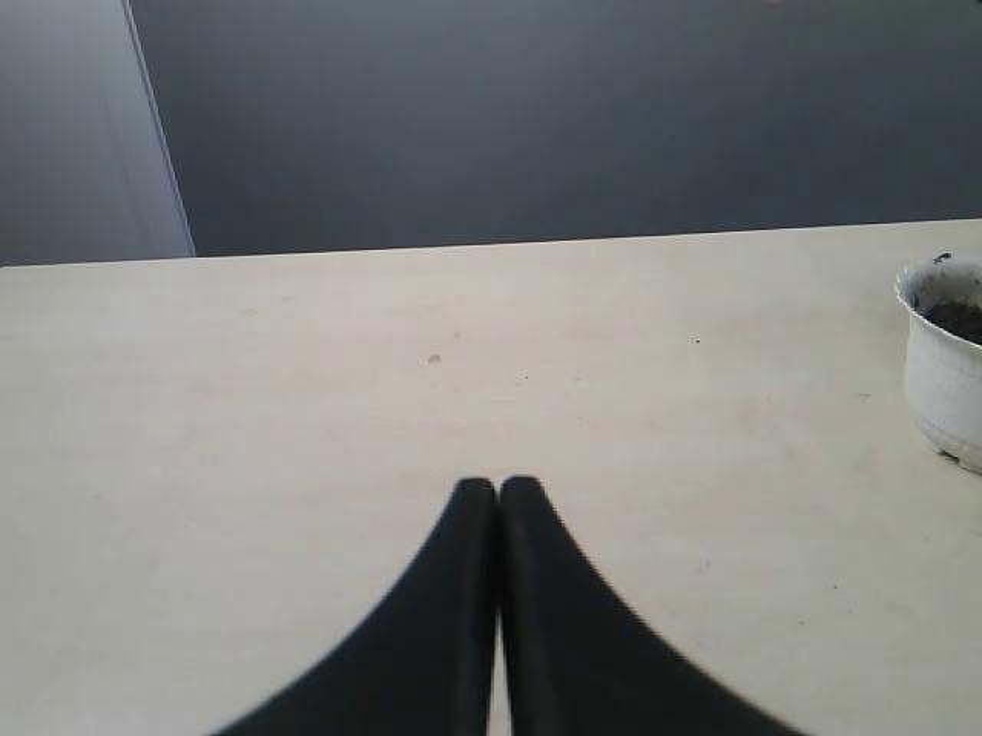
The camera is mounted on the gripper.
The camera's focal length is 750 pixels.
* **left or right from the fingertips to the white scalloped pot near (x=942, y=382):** right
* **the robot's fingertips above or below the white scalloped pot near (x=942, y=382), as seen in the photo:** below
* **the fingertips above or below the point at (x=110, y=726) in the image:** above
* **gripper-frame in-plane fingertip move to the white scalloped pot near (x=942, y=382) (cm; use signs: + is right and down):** 24.7, 9.9
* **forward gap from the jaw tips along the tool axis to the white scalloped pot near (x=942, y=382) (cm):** 28.1
